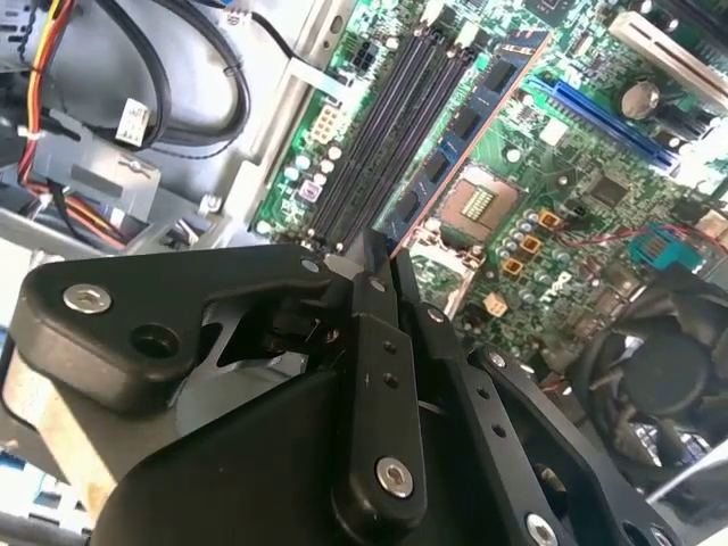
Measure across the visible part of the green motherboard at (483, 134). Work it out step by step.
True size ≈ 24.2 cm
Edges: (332, 60), (719, 251)
Apparent size = √((719 - 332)² + (251 - 60)²) = 432 px
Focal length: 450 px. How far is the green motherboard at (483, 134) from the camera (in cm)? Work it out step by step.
Depth = focal length × true size / apparent size = 450 × 24.2 / 432 = 25.2 cm
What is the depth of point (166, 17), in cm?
24.8
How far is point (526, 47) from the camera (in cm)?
13.8
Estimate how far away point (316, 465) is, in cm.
6.8
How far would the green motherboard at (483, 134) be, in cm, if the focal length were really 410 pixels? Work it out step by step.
Depth = focal length × true size / apparent size = 410 × 24.2 / 432 = 23.0 cm
